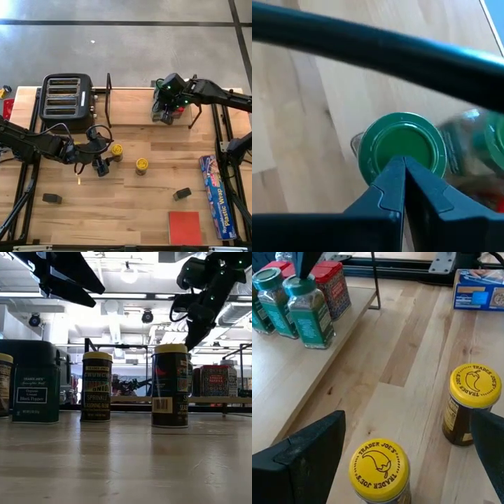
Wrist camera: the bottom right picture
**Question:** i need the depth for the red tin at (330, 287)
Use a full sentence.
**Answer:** The z-distance from the camera to the red tin at (330, 287) is 38.1 centimetres.

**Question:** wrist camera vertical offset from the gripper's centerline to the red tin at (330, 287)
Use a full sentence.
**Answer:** The gripper's vertical error to the red tin at (330, 287), expressed in its own frame, is 7.3 centimetres up.

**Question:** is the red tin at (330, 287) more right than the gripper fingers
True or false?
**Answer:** False

